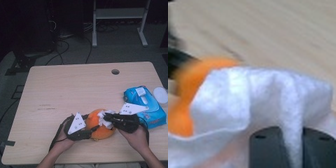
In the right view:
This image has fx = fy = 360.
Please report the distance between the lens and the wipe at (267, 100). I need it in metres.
The depth is 0.115 metres.

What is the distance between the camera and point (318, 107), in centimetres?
That's 12.5 centimetres.

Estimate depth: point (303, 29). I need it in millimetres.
Roughly 440 millimetres.

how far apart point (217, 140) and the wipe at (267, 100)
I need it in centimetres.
About 2.1 centimetres.

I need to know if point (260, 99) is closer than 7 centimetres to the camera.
No.

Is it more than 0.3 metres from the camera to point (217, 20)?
Yes.

